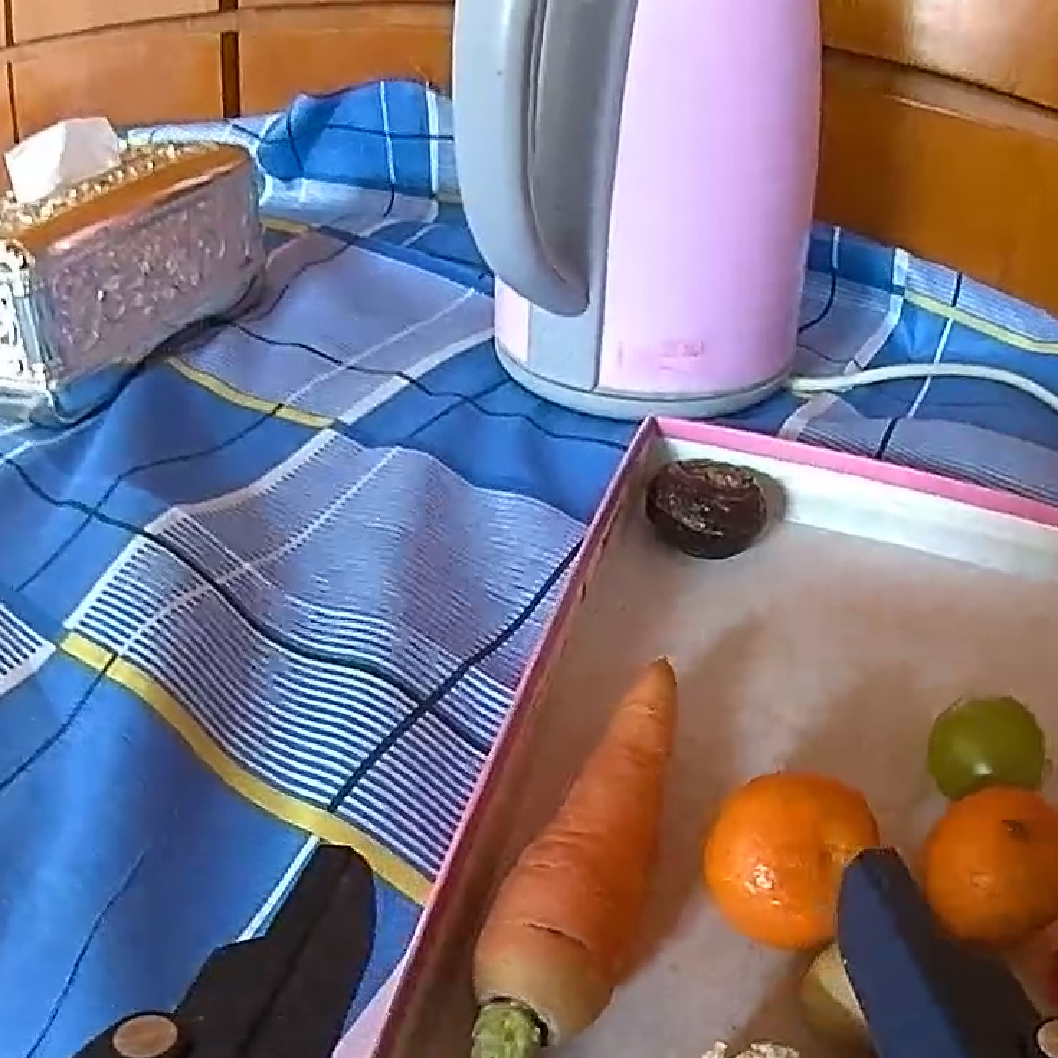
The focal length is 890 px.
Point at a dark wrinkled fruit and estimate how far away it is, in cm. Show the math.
Pixel: (710, 507)
Endpoints: (647, 508), (769, 508)
Apparent size = 769 - 647 = 122 px
True size ~ 4.3 cm
Distance from the camera = focal length * true size / apparent size = 890 * 4.3 / 122 = 31.4 cm
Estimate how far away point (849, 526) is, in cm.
32.1
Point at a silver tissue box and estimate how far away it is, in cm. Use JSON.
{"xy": [94, 277], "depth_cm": 33.9}
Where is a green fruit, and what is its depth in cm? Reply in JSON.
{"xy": [988, 744], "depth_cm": 21.0}
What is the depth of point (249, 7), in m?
0.552
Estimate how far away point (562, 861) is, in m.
0.179
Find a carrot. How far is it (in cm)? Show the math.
Pixel: (588, 875)
Endpoints: (528, 845), (645, 918)
Apparent size = sqrt((645 - 528)**2 + (918 - 845)**2) = 138 px
True size ~ 3.0 cm
Distance from the camera = focal length * true size / apparent size = 890 * 3.0 / 138 = 19.3 cm
